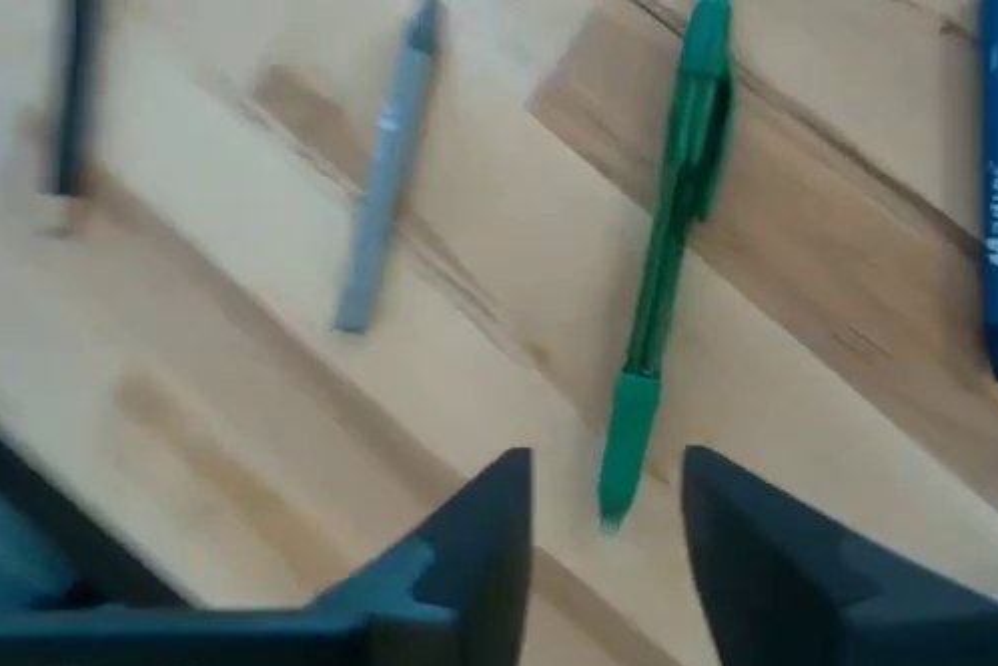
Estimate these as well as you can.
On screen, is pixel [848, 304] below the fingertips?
no
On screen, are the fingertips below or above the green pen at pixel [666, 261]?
below
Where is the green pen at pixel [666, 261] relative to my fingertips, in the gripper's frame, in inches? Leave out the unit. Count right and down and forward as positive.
[0.7, -0.9, 2.4]
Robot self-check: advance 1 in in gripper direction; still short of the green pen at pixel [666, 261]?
yes
